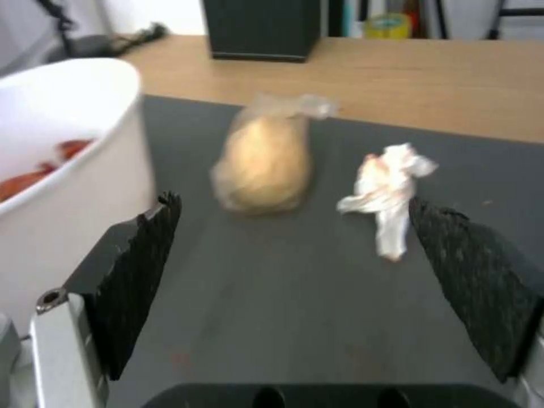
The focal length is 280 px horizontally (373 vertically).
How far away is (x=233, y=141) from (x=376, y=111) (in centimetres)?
20.5

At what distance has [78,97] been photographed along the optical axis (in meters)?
0.309

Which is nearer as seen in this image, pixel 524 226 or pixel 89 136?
pixel 524 226

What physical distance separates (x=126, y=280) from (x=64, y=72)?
0.994ft

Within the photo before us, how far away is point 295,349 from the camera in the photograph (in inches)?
7.05

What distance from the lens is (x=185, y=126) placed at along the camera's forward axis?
1.205ft

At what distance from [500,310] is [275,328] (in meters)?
0.134

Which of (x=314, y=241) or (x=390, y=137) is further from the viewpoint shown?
(x=390, y=137)

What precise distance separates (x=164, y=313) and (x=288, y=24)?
0.413 m

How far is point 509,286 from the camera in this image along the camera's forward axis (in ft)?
0.245

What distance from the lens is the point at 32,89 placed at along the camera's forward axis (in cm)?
30.5

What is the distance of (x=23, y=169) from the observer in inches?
12.66

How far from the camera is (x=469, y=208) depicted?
0.237m

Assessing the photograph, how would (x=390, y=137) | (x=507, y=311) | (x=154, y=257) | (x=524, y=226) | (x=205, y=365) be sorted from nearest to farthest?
(x=507, y=311) < (x=154, y=257) < (x=205, y=365) < (x=524, y=226) < (x=390, y=137)

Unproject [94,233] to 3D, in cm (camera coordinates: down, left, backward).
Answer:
(1.7, 13.6, -21.1)

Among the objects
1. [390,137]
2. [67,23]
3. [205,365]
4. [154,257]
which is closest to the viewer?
[154,257]

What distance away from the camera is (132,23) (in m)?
0.835

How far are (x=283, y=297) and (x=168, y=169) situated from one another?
0.610ft

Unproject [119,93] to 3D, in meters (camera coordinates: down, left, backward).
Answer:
(-0.084, 0.155, -0.277)

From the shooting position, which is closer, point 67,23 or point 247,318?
point 247,318

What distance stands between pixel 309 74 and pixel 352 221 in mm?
270

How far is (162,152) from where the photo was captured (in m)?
0.336

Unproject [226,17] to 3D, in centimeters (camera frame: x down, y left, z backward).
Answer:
(-25.9, 8.6, -51.0)
